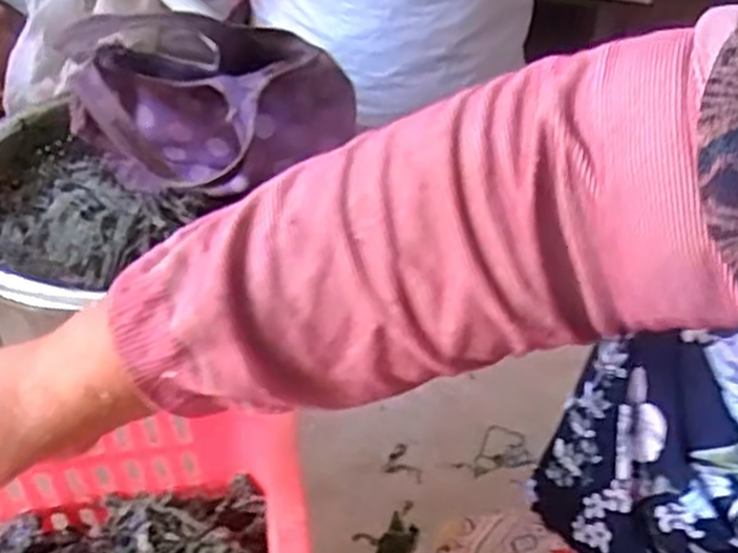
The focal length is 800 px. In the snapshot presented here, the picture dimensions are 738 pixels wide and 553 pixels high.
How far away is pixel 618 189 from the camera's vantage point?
23.3 cm

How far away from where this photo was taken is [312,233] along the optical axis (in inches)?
10.69

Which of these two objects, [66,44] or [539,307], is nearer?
[539,307]

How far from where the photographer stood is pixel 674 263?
0.232 m

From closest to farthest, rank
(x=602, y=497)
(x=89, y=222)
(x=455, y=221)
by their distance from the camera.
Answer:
(x=455, y=221) < (x=602, y=497) < (x=89, y=222)

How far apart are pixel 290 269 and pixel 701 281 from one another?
13.2 centimetres

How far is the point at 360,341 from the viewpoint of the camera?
281 millimetres

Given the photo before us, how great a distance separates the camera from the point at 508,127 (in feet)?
0.835

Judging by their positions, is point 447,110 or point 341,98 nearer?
point 447,110

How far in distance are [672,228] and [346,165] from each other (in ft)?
0.359

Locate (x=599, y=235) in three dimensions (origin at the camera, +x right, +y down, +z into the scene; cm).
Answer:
(7.3, -1.3, 24.9)

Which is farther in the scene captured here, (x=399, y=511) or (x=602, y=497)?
(x=399, y=511)

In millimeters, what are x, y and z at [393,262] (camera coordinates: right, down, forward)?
(8, -5, 266)

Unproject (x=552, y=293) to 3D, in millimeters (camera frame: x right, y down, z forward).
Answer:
(62, 6, 267)

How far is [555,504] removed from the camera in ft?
1.841

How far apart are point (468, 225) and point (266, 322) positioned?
0.077 metres

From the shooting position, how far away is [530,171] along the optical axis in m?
0.246

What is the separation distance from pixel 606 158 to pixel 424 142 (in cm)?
6.2

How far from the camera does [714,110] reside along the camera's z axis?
0.209 metres

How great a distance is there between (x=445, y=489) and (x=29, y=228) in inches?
19.43

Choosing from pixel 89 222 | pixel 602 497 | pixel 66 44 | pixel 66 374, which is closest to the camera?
pixel 66 374

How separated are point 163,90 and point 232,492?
41.0 centimetres

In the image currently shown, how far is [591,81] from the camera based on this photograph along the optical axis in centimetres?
24.2
